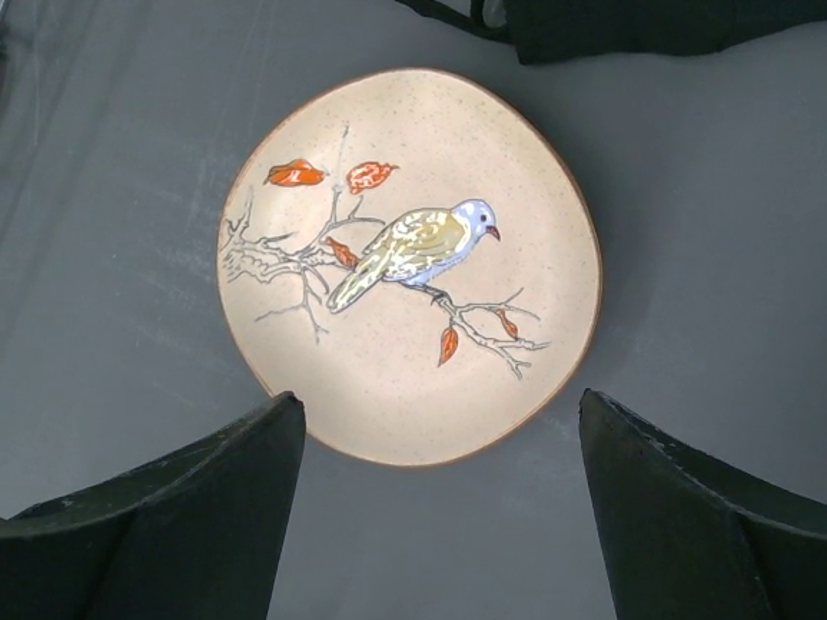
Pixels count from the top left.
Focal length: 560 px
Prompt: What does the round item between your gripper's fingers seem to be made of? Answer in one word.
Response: Ceramic

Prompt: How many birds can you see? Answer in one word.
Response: One

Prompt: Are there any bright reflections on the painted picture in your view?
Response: Yes, the glossy painted parts show small bright reflections.

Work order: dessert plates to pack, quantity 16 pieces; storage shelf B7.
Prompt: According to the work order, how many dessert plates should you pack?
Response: 16 pieces

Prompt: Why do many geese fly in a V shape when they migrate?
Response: Flying in a V helps them save energy by using the rising air from the bird in front.

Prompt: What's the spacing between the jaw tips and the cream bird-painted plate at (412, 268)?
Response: around 16.4 centimetres

